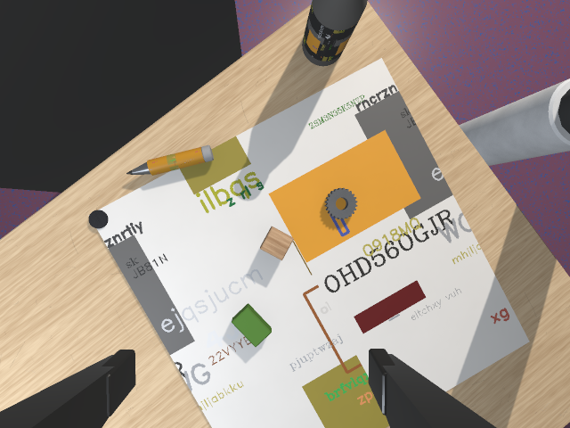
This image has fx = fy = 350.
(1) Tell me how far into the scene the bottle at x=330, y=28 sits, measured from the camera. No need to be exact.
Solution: 345 millimeters
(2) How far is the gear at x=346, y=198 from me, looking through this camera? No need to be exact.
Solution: 424 millimeters
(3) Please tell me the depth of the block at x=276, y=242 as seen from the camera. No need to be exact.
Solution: 401 millimeters
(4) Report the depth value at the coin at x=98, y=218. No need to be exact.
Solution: 413 millimeters
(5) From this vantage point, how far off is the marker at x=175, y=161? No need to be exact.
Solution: 402 millimeters
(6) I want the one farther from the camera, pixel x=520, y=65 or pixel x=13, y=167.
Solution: pixel x=520, y=65
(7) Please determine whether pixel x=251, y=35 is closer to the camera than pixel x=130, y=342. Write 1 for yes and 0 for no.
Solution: 0
